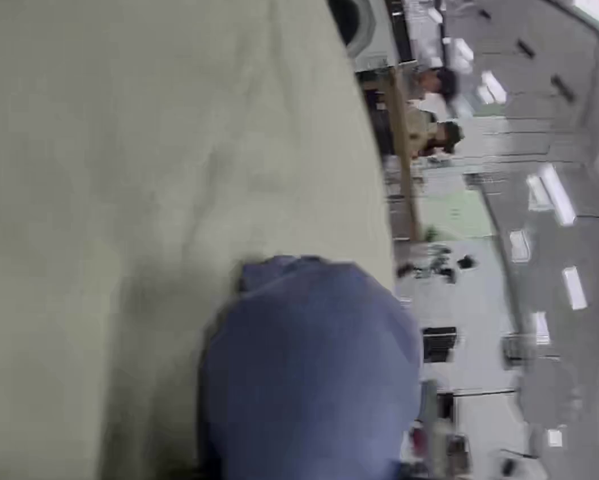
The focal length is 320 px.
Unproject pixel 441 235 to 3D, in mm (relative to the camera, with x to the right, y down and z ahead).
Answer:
(2325, -146, 5028)

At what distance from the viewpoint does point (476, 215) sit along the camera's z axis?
5129mm

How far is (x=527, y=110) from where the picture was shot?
6.289m

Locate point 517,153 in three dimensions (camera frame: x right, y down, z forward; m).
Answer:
(4.789, -2.197, 6.134)

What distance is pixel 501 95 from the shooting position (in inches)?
257.32

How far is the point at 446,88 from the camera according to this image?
2.039 m

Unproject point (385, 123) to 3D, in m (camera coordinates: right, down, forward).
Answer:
(0.630, -0.897, 2.331)

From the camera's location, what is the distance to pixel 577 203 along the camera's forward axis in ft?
19.179

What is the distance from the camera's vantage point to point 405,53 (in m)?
1.307

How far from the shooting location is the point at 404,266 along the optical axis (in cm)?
437.0

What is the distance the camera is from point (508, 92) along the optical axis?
662.2 centimetres

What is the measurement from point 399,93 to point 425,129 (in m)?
0.688

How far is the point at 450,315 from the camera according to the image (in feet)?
16.911
